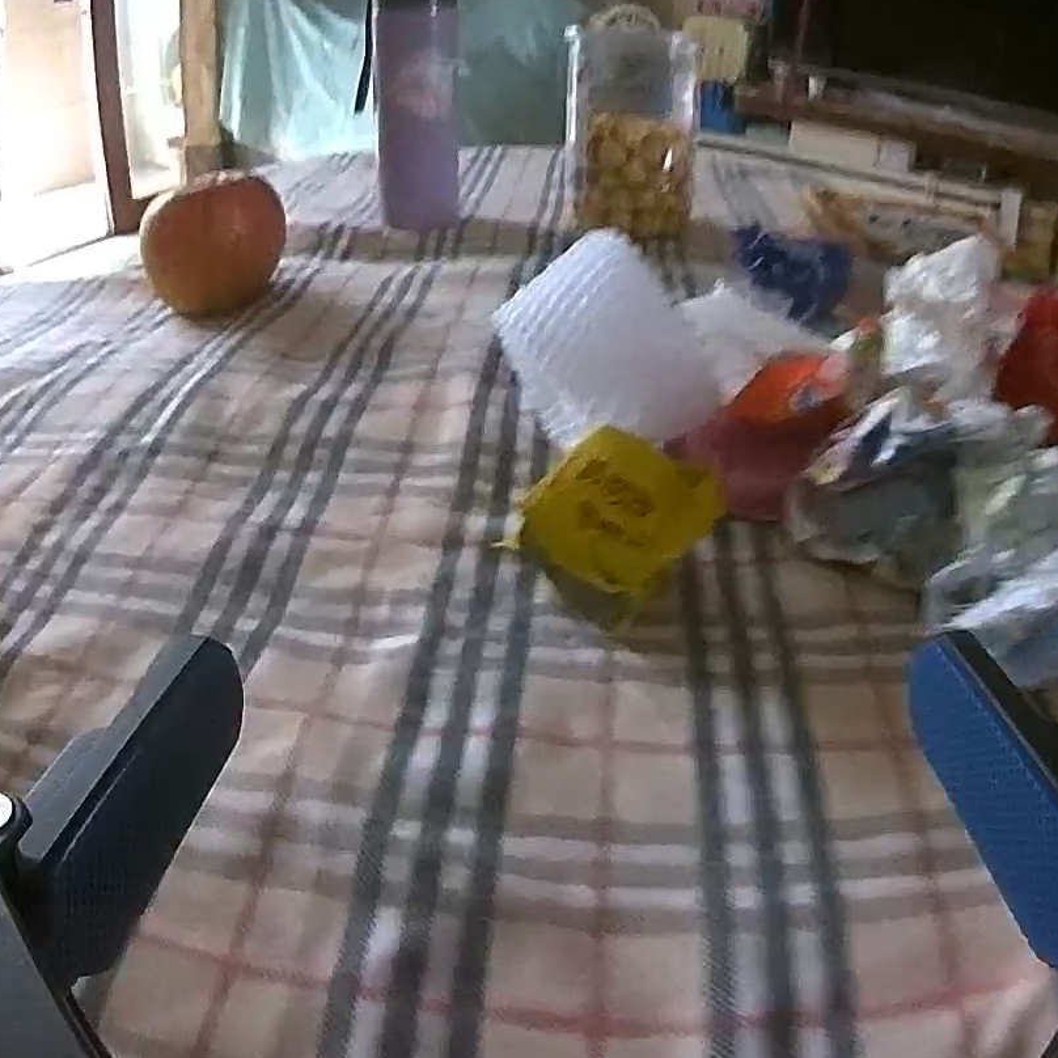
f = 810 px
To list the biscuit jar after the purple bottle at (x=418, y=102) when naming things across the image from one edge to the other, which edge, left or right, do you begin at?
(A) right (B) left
B
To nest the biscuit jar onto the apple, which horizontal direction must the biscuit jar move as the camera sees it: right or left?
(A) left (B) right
A
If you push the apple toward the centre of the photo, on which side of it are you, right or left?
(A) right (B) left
B
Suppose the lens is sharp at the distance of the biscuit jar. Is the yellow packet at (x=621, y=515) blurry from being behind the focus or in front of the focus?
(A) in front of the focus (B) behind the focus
A
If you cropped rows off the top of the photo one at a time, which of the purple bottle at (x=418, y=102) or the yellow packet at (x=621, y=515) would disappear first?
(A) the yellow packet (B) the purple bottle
B
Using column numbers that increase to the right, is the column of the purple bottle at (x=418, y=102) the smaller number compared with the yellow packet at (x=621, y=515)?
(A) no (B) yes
B
